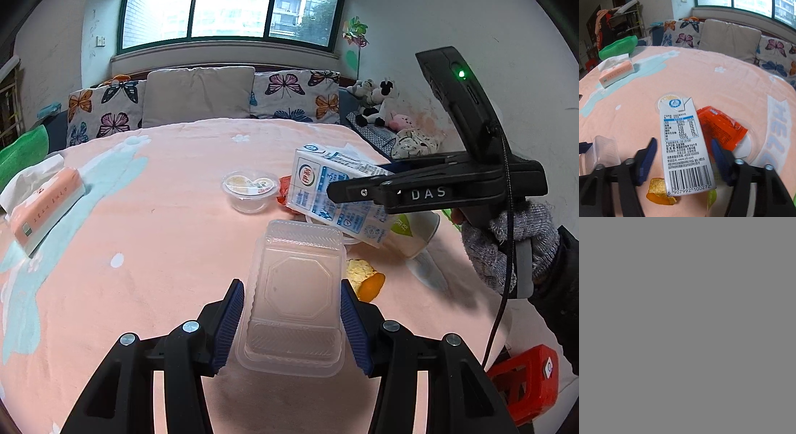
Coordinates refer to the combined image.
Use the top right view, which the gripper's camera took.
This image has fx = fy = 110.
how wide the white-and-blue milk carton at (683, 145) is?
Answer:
3.9cm
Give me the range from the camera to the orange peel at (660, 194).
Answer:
12.0cm
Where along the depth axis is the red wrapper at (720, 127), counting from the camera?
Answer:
17.8cm
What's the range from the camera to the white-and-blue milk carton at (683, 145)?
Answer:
9.4cm
